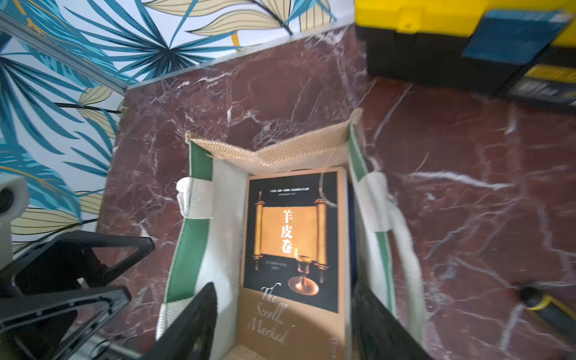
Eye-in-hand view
Distance the end effector must still advance to draw level with the yellow toolbox @ x=421, y=15? Use cm. Number only.

24.2

Tell me how much farther the gripper must advance to line up with the book @ x=292, y=240. Use cm. Number only.

13.0

How far are the fingers' ends from the canvas bag @ x=271, y=152? Use cm. Number only.

13.8

Which way should the end effector shift to line up with the yellow toolbox @ x=421, y=15, left or right?

right

